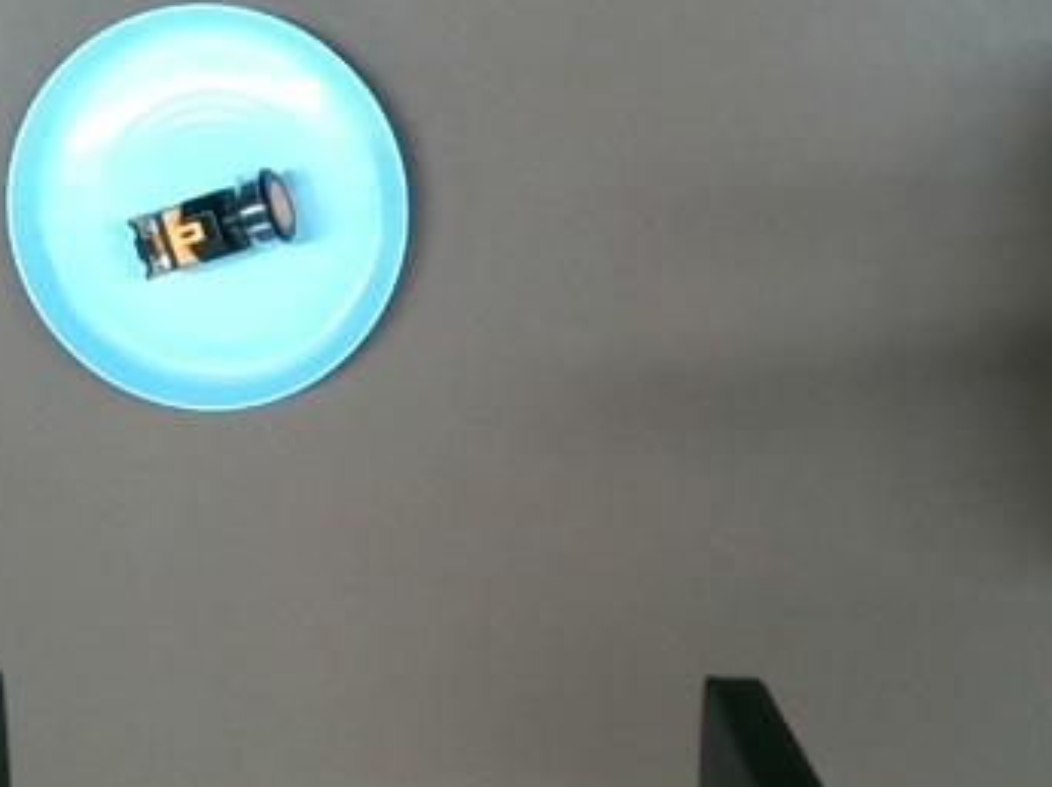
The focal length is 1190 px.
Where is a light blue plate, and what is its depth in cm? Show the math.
Pixel: (190, 99)
Opposite edges: (7, 208), (407, 208)
Size in the image = 407 - 7 = 400 px
Actual size ≈ 18.5 cm
Distance = focal length × actual size / size in the image = 1190 × 18.5 / 400 = 55.0 cm
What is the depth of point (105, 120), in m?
0.55
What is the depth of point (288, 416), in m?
0.57
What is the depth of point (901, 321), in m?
0.55
